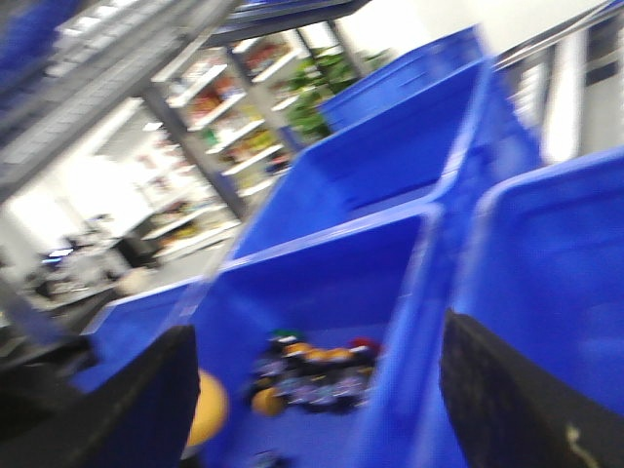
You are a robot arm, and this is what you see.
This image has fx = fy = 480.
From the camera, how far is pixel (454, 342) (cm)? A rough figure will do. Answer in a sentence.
In this image, the depth of pixel (454, 342) is roughly 11 centimeters.

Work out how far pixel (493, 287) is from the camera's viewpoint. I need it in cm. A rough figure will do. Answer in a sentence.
In camera coordinates, pixel (493, 287) has a depth of 37 centimeters.

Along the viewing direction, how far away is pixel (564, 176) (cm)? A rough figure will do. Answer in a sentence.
From the viewpoint of this photo, pixel (564, 176) is 38 centimeters away.

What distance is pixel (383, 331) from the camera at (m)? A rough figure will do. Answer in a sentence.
The depth of pixel (383, 331) is 0.64 meters.

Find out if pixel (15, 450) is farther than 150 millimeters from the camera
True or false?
False.

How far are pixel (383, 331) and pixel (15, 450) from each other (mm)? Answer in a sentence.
The 3D distance between pixel (383, 331) and pixel (15, 450) comes to 602 millimeters.

